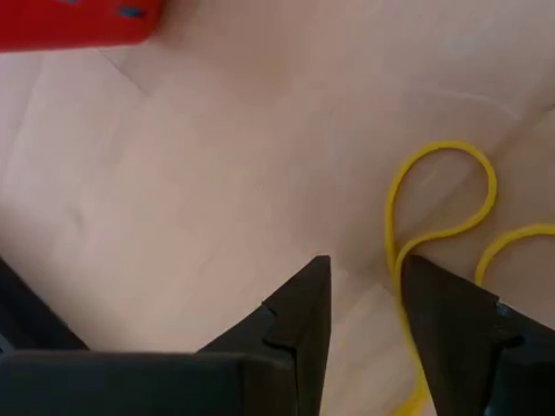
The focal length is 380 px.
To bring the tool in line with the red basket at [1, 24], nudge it left.
